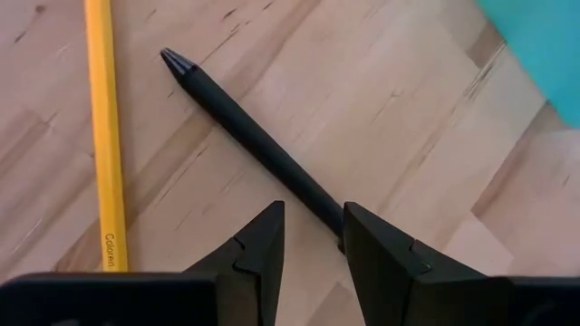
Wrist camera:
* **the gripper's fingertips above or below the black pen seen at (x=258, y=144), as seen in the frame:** below
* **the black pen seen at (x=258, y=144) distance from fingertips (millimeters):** 36
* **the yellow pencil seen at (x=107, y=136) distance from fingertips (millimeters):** 80
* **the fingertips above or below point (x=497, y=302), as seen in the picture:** above
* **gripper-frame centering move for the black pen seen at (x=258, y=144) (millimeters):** left 23, then up 25
